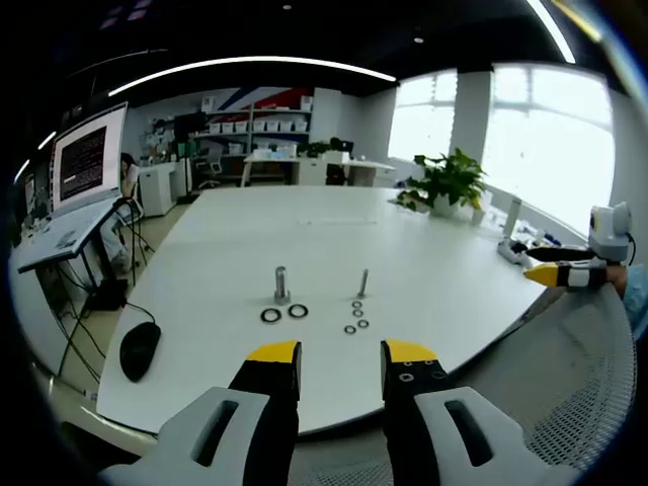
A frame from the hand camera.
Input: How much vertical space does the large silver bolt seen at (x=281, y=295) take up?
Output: ~6.5 cm
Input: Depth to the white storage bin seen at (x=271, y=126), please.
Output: ~461.6 cm
